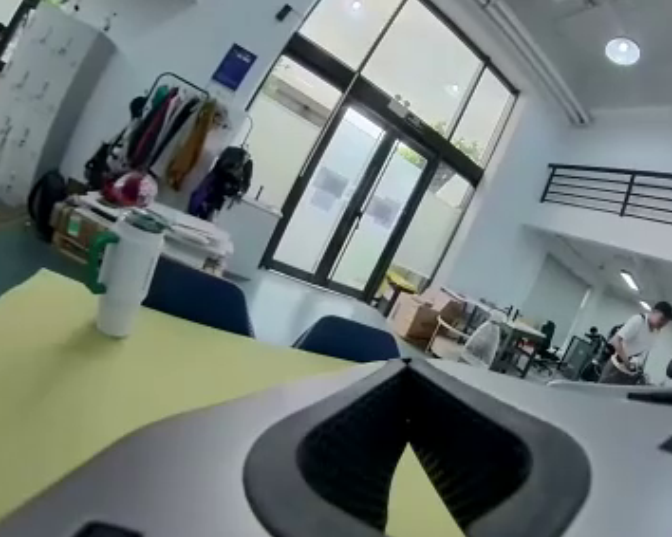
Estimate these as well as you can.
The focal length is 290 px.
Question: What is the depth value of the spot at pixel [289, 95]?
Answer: 3159 millimetres

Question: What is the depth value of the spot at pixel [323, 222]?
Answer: 3794 millimetres

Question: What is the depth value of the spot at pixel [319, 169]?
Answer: 3561 millimetres

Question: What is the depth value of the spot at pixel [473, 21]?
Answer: 2992 millimetres

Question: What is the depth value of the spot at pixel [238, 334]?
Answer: 756 millimetres

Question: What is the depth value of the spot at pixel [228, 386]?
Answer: 572 millimetres

